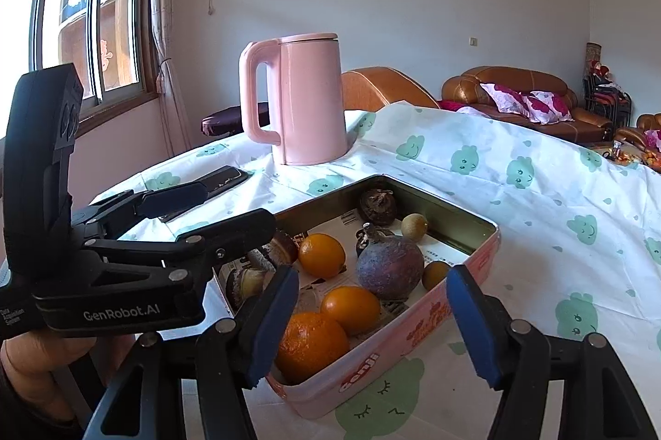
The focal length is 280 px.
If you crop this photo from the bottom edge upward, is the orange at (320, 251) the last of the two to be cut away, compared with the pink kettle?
No

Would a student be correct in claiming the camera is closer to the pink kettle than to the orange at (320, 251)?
No

